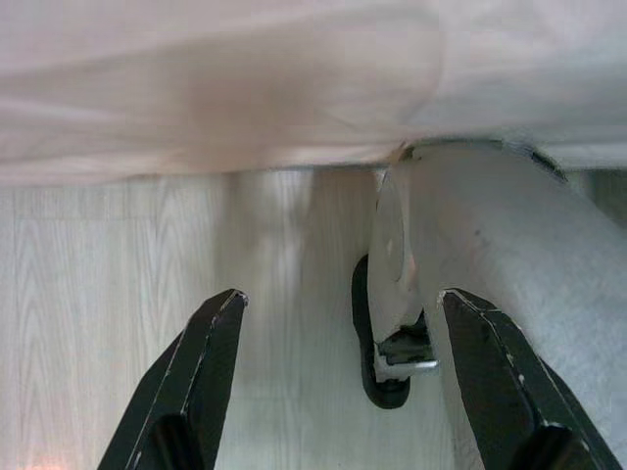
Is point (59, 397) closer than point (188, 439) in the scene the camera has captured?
No

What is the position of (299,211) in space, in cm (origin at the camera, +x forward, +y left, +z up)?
(54.9, 2.0, 3.0)

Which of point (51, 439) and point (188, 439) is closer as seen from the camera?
point (188, 439)

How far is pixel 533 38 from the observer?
0.504ft

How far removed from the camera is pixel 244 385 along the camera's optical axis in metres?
0.547

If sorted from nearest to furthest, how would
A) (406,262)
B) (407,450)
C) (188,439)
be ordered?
(188,439) → (406,262) → (407,450)

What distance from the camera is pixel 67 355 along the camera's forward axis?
1.810 ft

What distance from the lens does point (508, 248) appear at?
139 mm

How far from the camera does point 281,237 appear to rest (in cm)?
54.9

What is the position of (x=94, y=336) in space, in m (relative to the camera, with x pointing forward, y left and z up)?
(0.551, 0.305, -0.143)

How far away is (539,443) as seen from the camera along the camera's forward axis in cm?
6.8

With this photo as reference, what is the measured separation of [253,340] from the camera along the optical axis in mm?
548

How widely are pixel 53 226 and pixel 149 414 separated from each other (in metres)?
0.591

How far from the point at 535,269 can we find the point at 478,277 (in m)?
0.018

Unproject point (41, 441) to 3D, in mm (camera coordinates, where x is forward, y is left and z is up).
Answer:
(557, 382, -291)

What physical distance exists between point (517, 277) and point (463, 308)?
0.041 metres

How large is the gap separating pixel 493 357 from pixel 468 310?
16mm

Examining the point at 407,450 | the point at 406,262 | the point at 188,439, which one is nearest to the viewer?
the point at 188,439

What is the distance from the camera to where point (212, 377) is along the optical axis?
0.269 feet

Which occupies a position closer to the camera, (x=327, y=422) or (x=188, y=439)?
(x=188, y=439)

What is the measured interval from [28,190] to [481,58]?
1.984 feet

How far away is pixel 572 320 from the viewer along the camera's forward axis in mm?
117

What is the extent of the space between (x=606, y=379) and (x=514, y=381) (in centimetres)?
5.5
